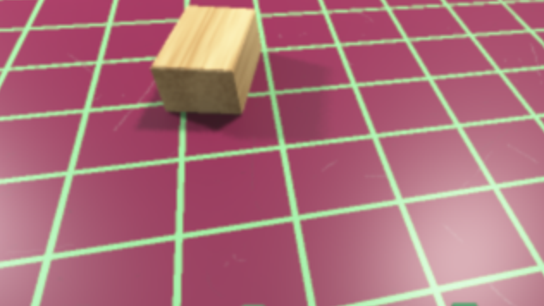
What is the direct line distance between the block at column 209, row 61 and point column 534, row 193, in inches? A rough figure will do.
8 in.

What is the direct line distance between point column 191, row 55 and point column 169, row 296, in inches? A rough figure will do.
6 in.

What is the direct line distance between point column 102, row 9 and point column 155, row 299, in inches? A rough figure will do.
11 in.

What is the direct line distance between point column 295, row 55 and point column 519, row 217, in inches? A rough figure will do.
8 in.

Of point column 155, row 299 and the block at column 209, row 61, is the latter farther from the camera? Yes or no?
Yes.

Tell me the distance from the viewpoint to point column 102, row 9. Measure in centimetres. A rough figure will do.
40 cm.

